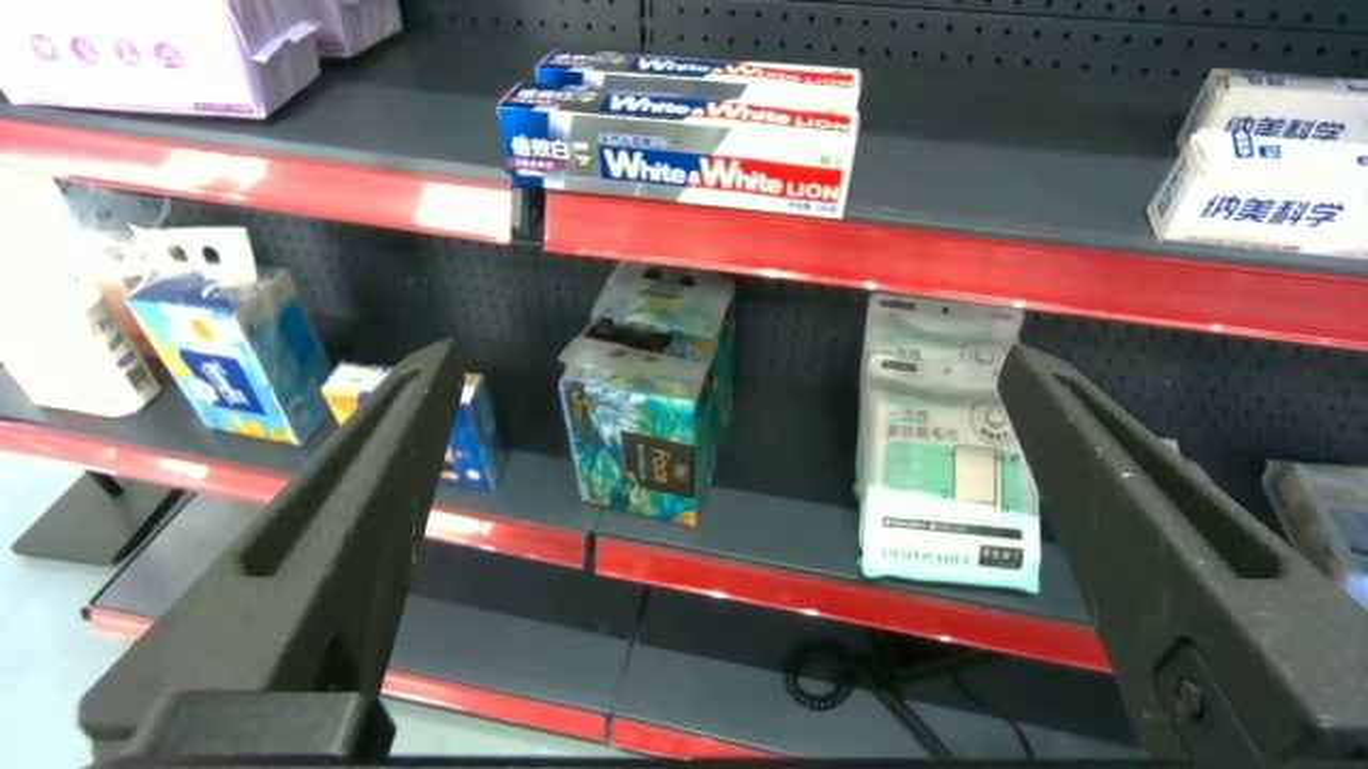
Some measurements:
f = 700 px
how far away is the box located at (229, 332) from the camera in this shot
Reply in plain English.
The camera is 69.9 centimetres from the box located at (229, 332).
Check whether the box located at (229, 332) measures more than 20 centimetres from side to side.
no
